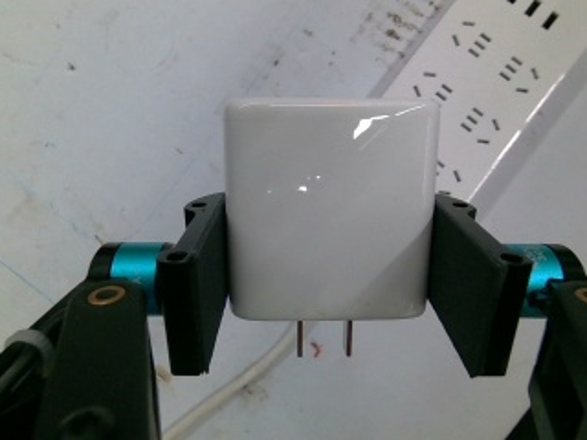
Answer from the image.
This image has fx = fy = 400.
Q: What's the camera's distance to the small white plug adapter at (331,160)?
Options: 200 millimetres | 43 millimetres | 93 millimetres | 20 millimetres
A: 93 millimetres
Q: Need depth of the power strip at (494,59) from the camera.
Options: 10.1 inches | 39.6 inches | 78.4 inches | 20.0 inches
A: 10.1 inches
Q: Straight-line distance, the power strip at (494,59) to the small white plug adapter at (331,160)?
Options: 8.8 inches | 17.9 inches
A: 8.8 inches
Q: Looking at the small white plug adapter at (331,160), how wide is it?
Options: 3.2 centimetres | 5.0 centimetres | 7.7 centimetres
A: 5.0 centimetres
